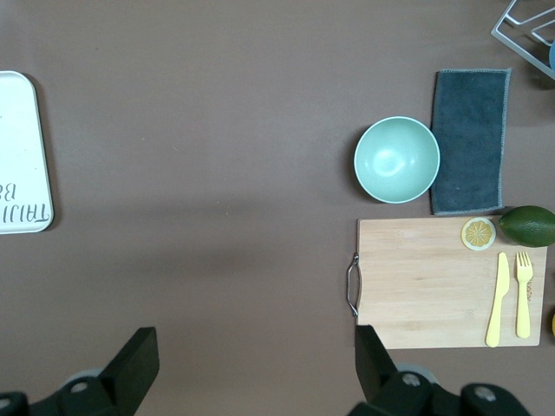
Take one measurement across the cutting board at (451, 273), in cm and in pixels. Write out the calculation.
Real span ≈ 23.5 cm
Endpoints: (451, 217), (451, 347)
Apparent span = 347 - 217 = 130 px
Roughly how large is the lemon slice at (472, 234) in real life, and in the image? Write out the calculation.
Real span ≈ 6.0 cm
Endpoints: (460, 234), (495, 234)
Apparent span = 495 - 460 = 35 px
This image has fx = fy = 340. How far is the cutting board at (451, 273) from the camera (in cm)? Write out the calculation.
Distance from the camera = focal length * real span / apparent span = 340 * 23.5 / 130 = 61.5 cm
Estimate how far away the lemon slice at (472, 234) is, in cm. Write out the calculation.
Distance from the camera = focal length * real span / apparent span = 340 * 6.0 / 35 = 58.3 cm
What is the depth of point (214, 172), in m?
0.570
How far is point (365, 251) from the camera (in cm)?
57.7
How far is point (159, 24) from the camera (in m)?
0.539
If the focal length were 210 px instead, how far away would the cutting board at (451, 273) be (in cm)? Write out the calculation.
Distance from the camera = focal length * real span / apparent span = 210 * 23.5 / 130 = 38.0 cm
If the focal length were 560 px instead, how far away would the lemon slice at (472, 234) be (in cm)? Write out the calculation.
Distance from the camera = focal length * real span / apparent span = 560 * 6.0 / 35 = 96.0 cm
